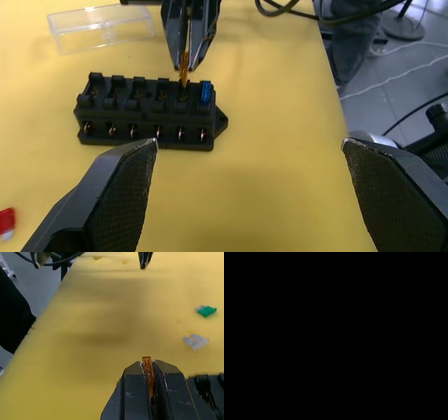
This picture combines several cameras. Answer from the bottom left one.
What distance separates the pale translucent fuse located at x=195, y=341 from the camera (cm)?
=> 19.5 cm
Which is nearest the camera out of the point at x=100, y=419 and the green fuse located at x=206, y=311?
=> The point at x=100, y=419
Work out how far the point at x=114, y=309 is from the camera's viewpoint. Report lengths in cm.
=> 25.2 cm
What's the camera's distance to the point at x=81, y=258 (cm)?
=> 40.0 cm
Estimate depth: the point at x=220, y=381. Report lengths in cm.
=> 11.9 cm
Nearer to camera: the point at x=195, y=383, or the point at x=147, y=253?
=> The point at x=195, y=383
